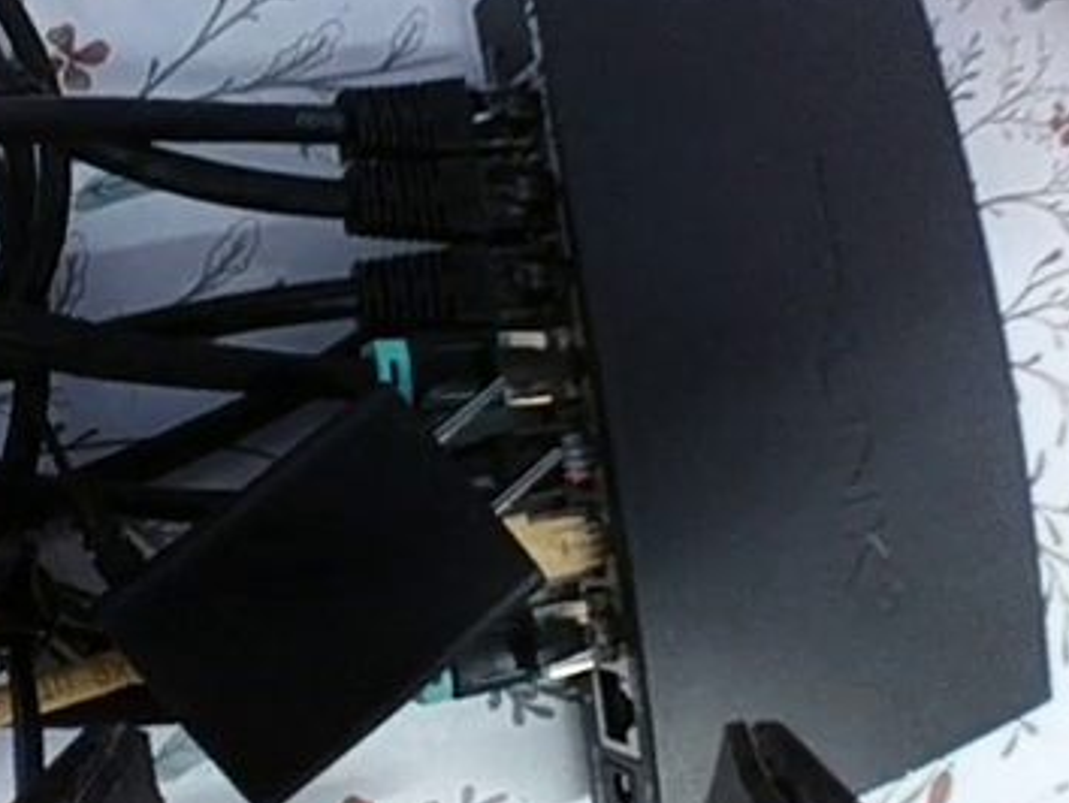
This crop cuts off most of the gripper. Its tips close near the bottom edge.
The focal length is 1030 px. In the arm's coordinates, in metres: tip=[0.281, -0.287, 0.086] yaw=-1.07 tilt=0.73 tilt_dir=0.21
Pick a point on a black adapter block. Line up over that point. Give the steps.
Black adapter block: pixel (297, 617)
Going straight down, the gripper lands at: (383, 724)
Error right in the picture ≈ -0.011 m
Error up in the picture ≈ 0.014 m
Picture right, in the arm's axes = (cos(yaw), sin(yaw)) = (cos(-1.07), sin(-1.07)) = (0.480, -0.877)
Picture up, in the arm's axes = (-sin(yaw), cos(yaw)) = (0.877, 0.480)
Move = error right × picture right + error up × picture up = -0.011 × (0.480, -0.877) + 0.014 × (0.877, 0.480) = (0.007, 0.016) m
Goal = tip + move = (0.281, -0.287) + (0.007, 0.016) = (0.288, -0.271) m
Length of the move = √(0.007² + 0.016²) = 0.017 m
Lined up before moving (within 0.02 m)? 0.017 < 0.02, so yes
